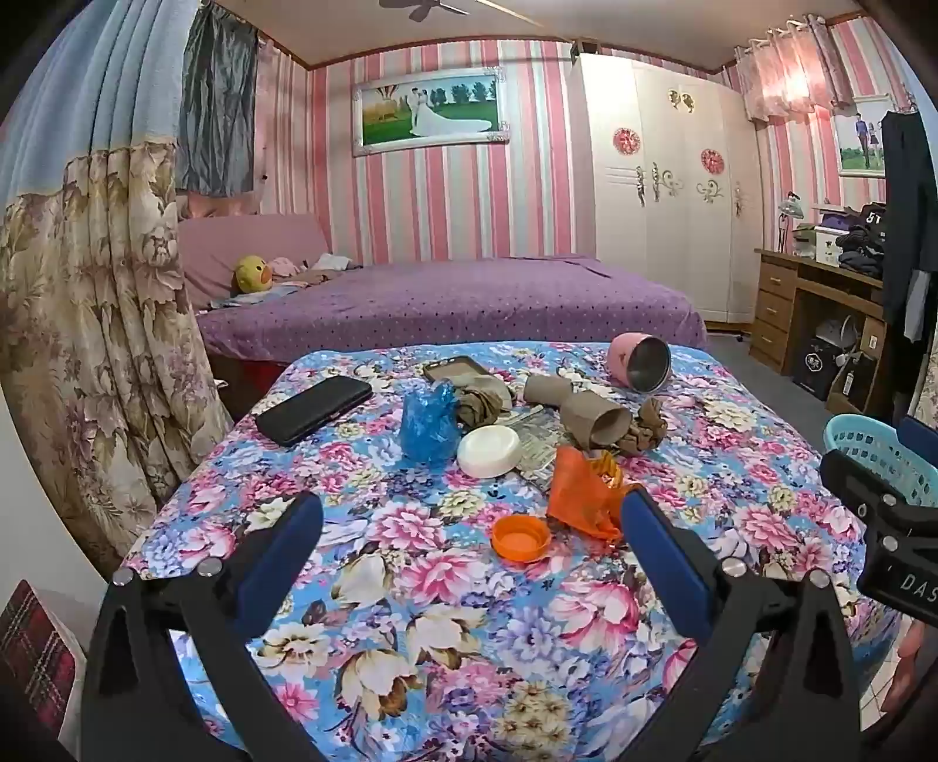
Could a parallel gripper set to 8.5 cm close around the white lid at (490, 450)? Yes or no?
Yes.
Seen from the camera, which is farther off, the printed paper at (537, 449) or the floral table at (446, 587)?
printed paper
